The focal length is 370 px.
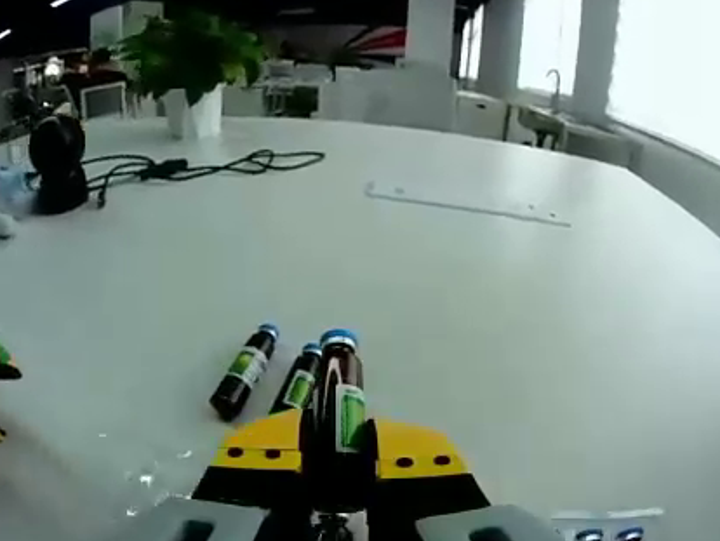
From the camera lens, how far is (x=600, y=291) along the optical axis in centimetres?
31.7

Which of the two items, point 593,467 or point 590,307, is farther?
point 590,307

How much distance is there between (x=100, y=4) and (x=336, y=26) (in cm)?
416.1

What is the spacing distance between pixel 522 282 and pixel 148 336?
12.70 inches

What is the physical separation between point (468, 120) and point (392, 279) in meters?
2.759

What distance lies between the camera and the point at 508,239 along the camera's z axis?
40.9 centimetres

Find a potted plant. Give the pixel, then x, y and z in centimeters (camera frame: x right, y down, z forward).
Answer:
(192, 63), at (-35.8, -43.4, 63.2)

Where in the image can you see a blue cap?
[338, 334]

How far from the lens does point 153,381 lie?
198 millimetres

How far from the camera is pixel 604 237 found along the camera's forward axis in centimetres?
43.5

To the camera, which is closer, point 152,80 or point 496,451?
point 496,451

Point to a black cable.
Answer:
(190, 171)

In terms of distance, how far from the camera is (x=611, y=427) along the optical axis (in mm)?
181

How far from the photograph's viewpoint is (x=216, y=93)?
2.553 ft

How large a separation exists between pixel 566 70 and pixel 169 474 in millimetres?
3070

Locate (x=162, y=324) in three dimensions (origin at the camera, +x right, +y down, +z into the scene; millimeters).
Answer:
(-146, 43, 244)

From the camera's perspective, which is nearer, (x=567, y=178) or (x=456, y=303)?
(x=456, y=303)

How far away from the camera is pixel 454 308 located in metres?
0.289

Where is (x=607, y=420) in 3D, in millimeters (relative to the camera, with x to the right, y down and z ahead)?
(162, 102, 187)

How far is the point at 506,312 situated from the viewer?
287 millimetres
